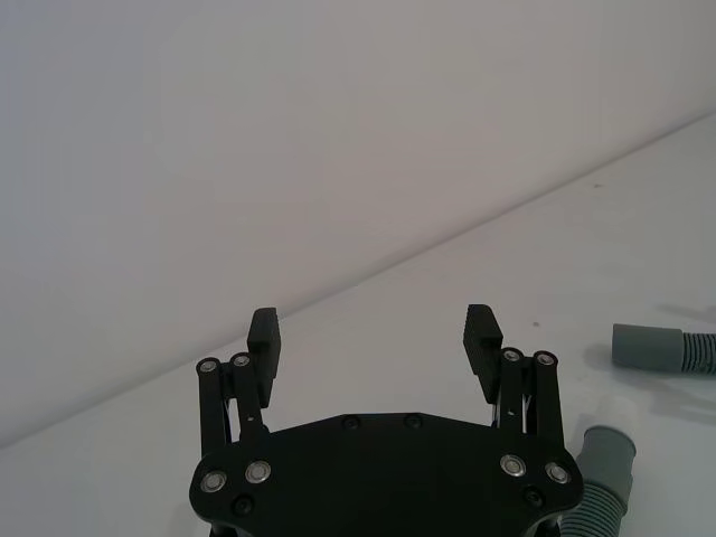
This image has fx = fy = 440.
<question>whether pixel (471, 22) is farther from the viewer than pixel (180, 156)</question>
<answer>yes</answer>
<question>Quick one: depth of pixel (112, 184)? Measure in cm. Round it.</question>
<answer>34 centimeters</answer>
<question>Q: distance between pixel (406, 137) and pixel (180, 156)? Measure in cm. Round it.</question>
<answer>24 centimeters</answer>
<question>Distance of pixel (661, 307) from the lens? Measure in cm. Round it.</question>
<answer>35 centimeters</answer>
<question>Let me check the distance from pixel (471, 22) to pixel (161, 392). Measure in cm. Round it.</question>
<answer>47 centimeters</answer>
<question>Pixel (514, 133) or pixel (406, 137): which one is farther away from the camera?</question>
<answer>pixel (514, 133)</answer>
